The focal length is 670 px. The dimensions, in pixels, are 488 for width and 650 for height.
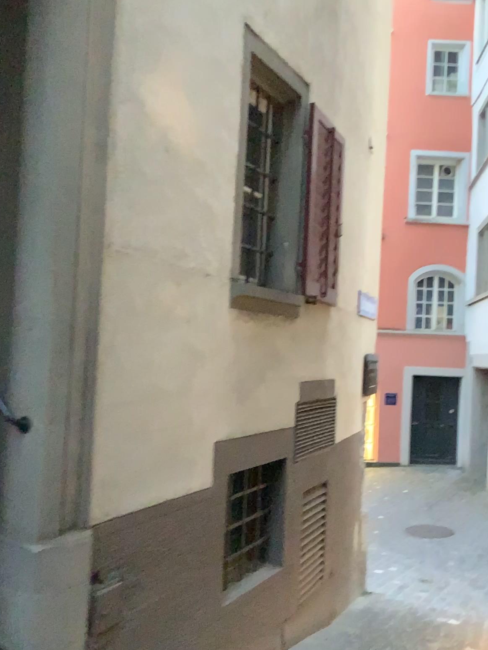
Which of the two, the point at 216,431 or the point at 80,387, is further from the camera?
the point at 216,431

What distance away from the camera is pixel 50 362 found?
93.0 inches

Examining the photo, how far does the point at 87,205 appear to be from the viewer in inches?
99.1

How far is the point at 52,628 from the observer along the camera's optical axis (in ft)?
7.81

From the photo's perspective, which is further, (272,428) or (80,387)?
(272,428)

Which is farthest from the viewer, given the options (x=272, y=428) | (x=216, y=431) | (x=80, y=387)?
(x=272, y=428)

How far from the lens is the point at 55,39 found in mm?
2436

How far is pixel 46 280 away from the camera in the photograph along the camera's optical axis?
2350 mm

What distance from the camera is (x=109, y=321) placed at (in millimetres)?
2671

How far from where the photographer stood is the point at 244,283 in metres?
3.73

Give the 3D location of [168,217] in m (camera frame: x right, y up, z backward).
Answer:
(-0.34, 0.48, -3.01)

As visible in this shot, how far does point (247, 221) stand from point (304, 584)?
2.59m

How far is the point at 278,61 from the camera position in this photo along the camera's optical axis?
406cm

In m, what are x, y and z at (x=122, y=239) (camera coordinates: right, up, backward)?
(-0.50, 0.35, -2.73)

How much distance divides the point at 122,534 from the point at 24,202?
1.39 m

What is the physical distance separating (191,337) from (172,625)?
1.37m

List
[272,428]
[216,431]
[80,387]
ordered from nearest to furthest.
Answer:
[80,387] < [216,431] < [272,428]

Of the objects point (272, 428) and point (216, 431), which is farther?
point (272, 428)

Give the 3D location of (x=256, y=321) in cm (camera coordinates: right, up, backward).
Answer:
(7, 2, -388)

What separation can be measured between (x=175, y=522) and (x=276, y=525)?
1231 mm

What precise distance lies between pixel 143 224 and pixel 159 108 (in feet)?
1.71

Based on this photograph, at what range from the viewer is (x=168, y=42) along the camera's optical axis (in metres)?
2.97

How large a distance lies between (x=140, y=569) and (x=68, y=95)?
1.96 m
